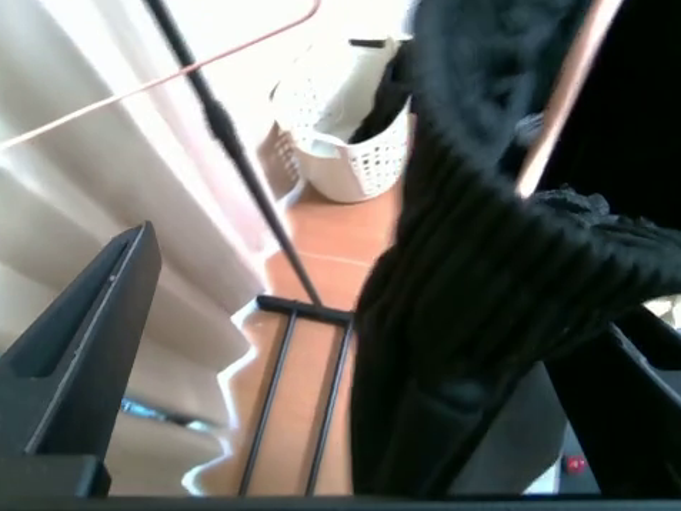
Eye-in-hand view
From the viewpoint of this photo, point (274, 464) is 1.19 m away.
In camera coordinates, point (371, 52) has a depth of 1.41 m.
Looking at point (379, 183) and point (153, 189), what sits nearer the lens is point (153, 189).
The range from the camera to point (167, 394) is 0.95 m.
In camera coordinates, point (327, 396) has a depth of 1.25 m.
